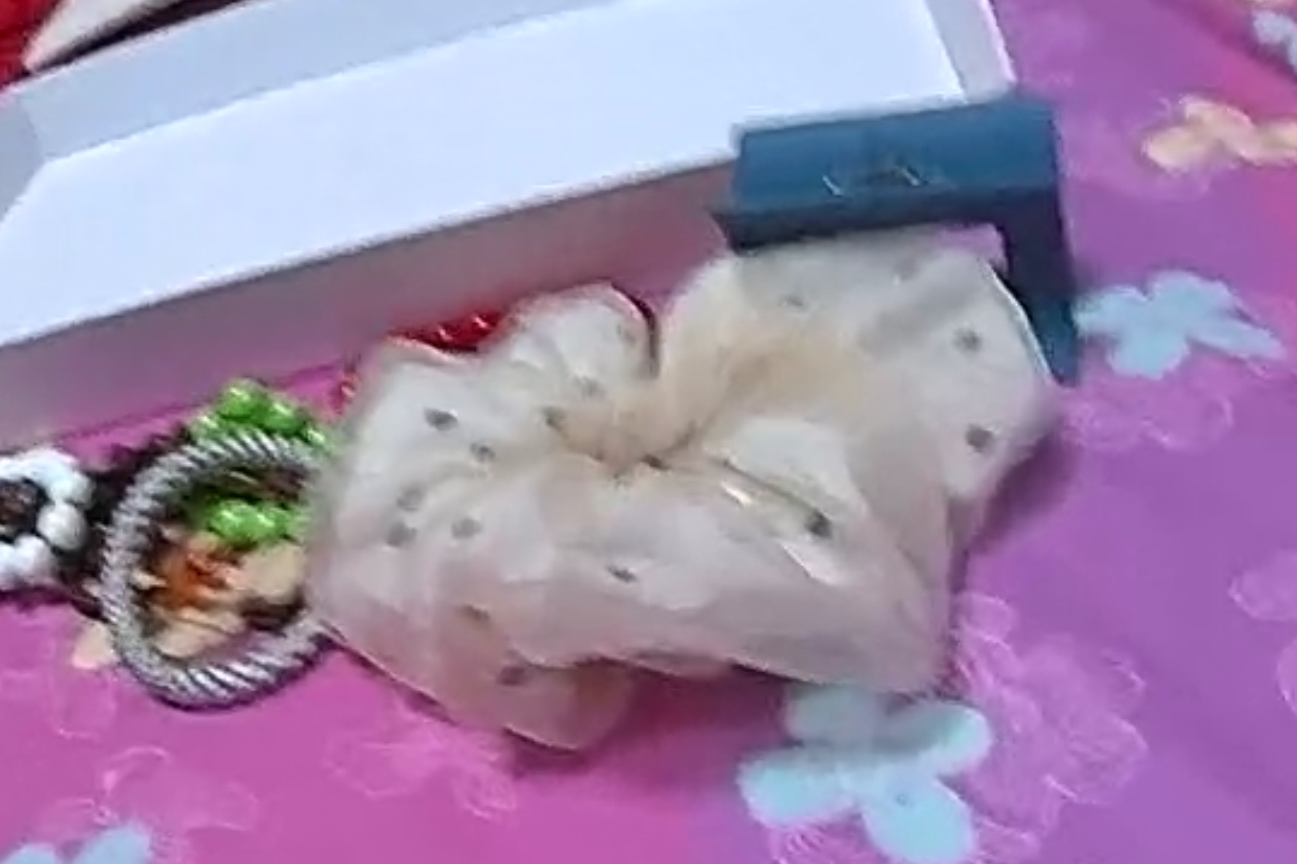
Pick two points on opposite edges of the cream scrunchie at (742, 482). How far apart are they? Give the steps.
True size ≈ 12.8 cm
Opposite edges: (309, 558), (1037, 437)
Apparent size = √((1037 − 309)² + (558 − 437)²) = 738 px
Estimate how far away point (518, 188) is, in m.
0.386
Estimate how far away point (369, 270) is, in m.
0.315
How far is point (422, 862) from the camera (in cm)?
21.9
